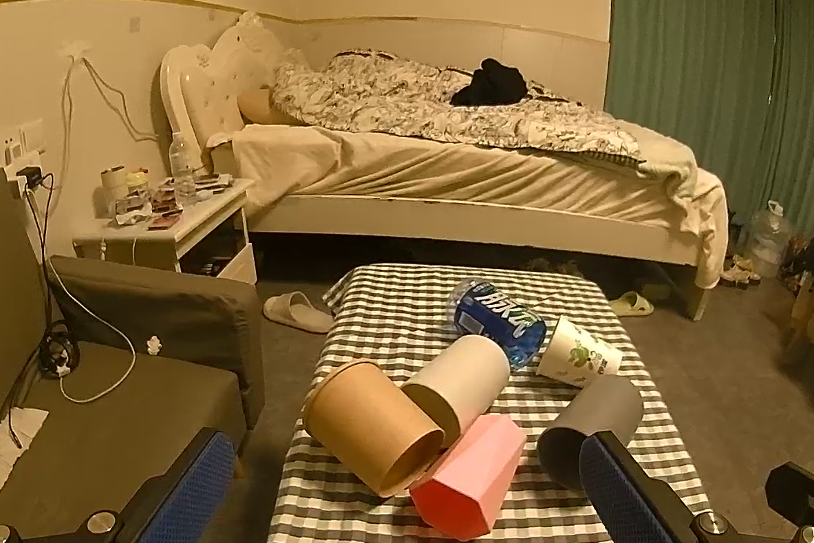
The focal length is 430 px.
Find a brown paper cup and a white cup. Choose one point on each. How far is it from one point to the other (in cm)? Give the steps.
Brown paper cup: at (361, 418), depth ≈ 31.0 cm
White cup: at (576, 356), depth ≈ 41.2 cm
Gap in the image plane ≈ 21.2 cm
Depth gap = 41.2 - 31.0 = 10.2 cm
Straight-line distance = sqrt(gap in the image plane^2 + depth gap^2) = sqrt(21.2^2 + 10.2^2) = 23.5 cm
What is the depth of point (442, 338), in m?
0.511
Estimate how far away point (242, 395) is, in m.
0.811
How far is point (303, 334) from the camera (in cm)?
135.5
